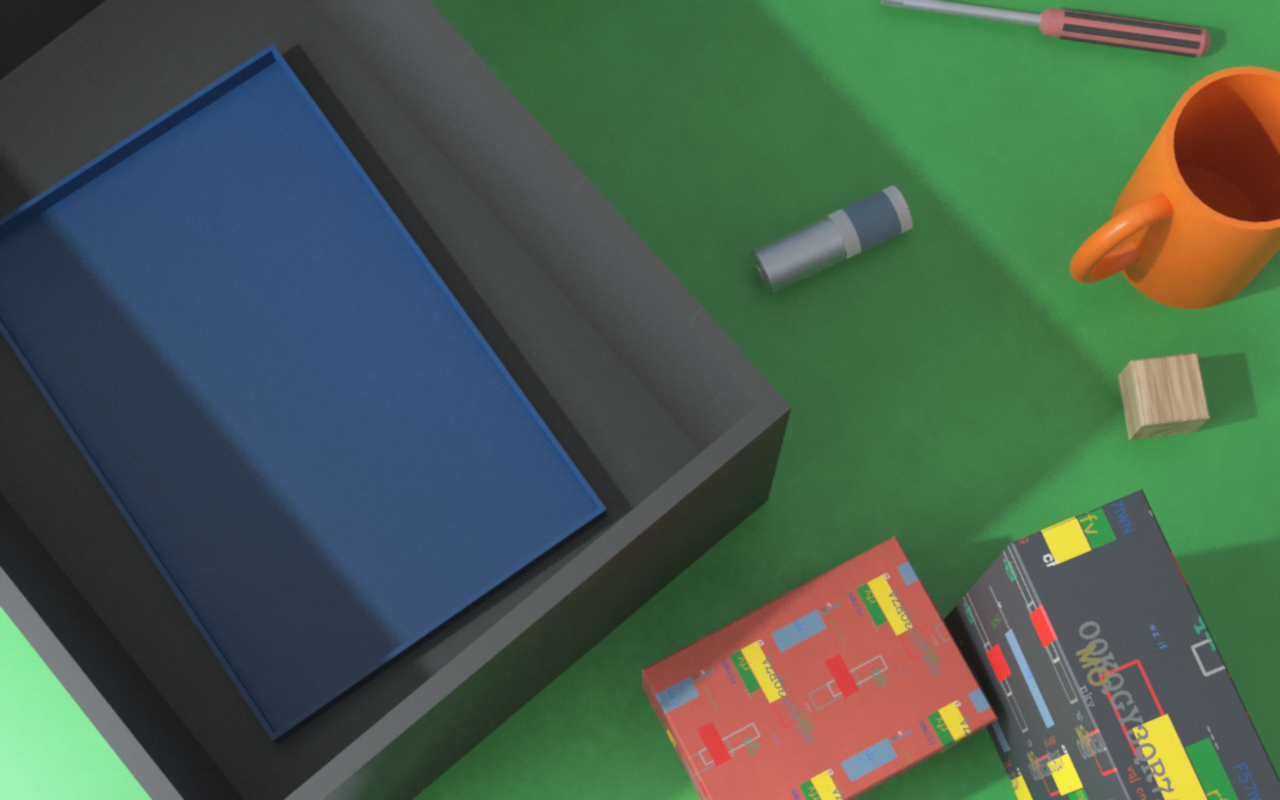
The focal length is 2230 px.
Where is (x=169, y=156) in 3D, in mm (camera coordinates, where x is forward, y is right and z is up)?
(1001, -211, 109)

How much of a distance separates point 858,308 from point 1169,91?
176mm

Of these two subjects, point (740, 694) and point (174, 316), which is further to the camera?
point (174, 316)

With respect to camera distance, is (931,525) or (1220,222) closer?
(1220,222)

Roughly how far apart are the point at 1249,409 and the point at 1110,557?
0.796ft

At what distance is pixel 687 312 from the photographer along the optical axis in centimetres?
81.1

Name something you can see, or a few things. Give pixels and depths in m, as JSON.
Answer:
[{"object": "mug", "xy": [1222, 175], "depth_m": 0.997}, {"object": "battery", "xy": [831, 239], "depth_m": 0.974}]

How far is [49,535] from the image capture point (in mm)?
963

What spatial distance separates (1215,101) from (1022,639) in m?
0.259

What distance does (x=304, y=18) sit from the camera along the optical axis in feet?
3.345

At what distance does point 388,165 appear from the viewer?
1002mm

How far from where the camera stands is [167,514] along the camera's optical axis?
96.2 centimetres

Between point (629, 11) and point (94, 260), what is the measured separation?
266mm

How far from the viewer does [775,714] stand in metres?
0.882

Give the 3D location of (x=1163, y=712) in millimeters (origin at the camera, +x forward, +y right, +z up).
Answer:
(751, 176, -105)

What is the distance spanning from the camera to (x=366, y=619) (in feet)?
3.117

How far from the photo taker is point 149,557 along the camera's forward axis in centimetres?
96.0

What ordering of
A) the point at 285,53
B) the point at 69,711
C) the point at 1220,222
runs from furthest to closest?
the point at 285,53, the point at 69,711, the point at 1220,222
